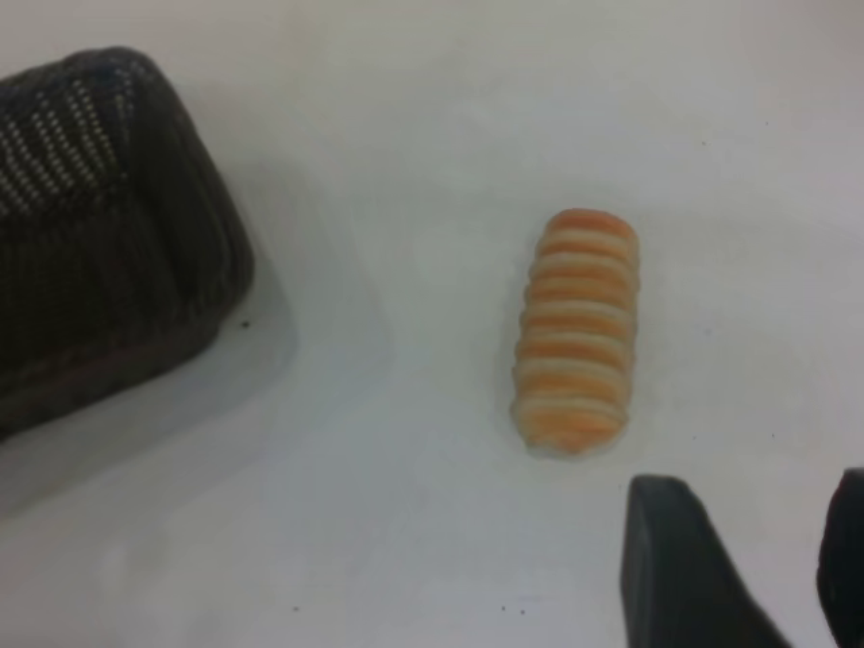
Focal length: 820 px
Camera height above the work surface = 43.4 cm
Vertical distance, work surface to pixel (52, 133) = 8.0 cm
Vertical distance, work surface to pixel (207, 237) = 7.0 cm
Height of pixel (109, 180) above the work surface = 4.4 cm
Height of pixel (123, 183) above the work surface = 4.3 cm
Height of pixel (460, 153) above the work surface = 0.0 cm
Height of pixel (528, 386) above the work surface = 3.2 cm
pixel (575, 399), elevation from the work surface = 3.8 cm
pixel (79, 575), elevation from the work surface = 0.0 cm
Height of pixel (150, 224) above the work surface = 3.8 cm
